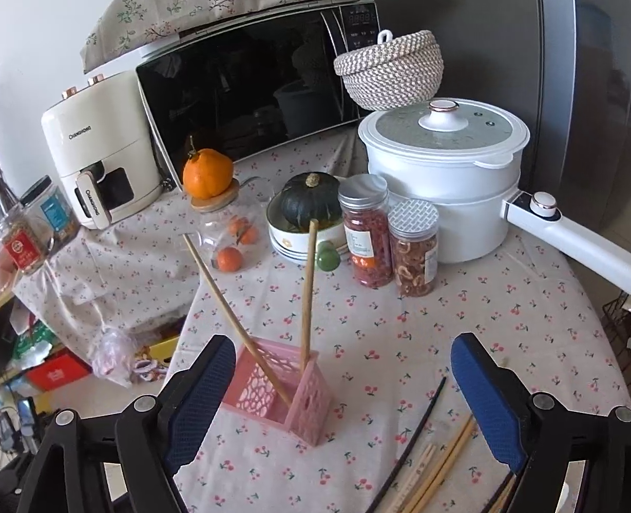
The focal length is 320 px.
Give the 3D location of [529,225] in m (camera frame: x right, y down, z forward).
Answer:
(0.259, -0.038, 0.321)

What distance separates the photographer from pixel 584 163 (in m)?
0.452

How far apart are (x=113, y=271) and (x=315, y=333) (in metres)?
0.489

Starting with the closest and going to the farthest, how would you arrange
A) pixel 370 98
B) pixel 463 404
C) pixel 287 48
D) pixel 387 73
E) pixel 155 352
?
pixel 463 404 < pixel 387 73 < pixel 370 98 < pixel 287 48 < pixel 155 352

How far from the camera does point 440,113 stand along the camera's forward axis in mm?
354

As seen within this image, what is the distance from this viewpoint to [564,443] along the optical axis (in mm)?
48

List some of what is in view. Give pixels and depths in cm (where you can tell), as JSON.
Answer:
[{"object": "pink perforated holder", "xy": [286, 393]}, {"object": "white electric pot", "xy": [445, 170], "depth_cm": 31.3}, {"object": "squash", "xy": [309, 206], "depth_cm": 44.5}]

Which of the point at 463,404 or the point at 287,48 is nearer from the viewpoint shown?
the point at 463,404

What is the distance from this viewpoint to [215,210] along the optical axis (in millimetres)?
458

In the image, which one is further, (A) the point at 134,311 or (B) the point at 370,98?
(A) the point at 134,311

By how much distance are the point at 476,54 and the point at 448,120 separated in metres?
0.316

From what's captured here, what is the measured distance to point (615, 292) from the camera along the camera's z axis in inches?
19.20

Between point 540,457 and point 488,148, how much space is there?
1.103ft

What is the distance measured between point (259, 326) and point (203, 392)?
341 mm

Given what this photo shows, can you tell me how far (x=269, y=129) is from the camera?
54.9cm

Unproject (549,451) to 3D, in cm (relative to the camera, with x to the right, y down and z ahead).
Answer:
(5.3, 4.6, 4.8)

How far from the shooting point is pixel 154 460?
0.054 metres

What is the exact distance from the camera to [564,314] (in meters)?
0.312
